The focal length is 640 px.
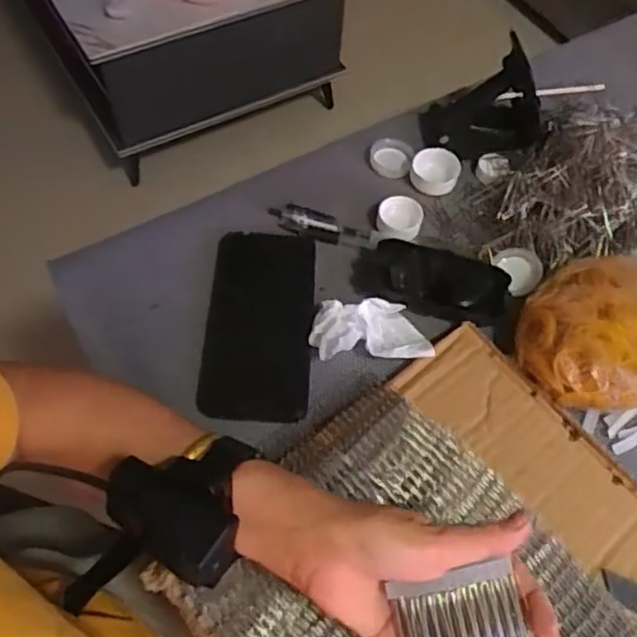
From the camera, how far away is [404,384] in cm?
47.5

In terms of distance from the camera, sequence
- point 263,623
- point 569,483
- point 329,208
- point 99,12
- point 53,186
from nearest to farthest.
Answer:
point 263,623, point 569,483, point 329,208, point 99,12, point 53,186

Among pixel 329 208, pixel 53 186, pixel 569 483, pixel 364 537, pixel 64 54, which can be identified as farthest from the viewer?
pixel 53 186

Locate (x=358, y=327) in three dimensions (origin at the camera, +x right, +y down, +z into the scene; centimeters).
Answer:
(3.0, 0.7, 47.5)

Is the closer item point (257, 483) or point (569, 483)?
point (257, 483)

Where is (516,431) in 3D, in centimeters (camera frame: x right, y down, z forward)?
(14.3, 8.2, 46.4)

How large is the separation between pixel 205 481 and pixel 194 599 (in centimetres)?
11.9

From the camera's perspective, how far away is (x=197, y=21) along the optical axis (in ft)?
4.056

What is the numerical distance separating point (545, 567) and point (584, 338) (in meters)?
0.159

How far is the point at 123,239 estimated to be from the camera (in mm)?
532

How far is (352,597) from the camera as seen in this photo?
0.329 metres

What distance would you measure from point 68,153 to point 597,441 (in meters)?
1.460

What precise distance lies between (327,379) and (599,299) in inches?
8.42

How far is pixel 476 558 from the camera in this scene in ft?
1.068

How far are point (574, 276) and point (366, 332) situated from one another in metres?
0.166

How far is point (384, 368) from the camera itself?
0.499m

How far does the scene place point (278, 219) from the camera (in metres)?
0.568

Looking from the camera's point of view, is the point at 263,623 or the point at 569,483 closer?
the point at 263,623

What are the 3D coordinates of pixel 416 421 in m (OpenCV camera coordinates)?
(0.068, 0.072, 0.445)

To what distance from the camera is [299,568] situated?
12.93 inches

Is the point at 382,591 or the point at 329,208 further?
the point at 329,208

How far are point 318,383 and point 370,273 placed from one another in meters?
0.109

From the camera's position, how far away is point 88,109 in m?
1.489
